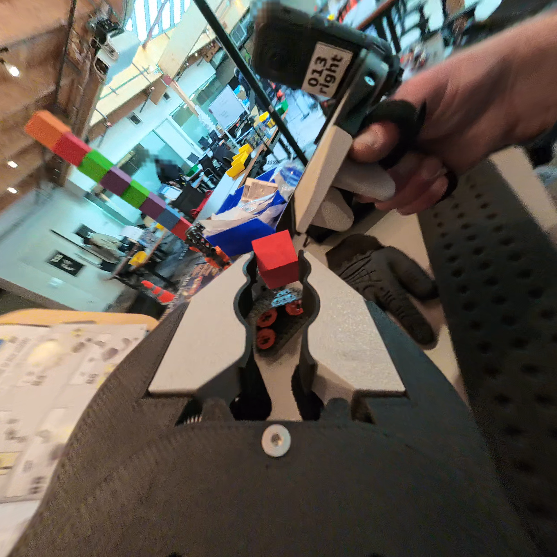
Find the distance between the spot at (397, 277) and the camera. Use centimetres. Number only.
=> 30.7
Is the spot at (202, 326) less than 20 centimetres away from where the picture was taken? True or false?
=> true
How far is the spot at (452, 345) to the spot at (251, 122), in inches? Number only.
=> 131.4
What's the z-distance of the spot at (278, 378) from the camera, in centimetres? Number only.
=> 35.9
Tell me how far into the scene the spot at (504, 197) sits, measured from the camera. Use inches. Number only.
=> 10.6
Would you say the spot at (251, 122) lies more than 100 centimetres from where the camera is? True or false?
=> true
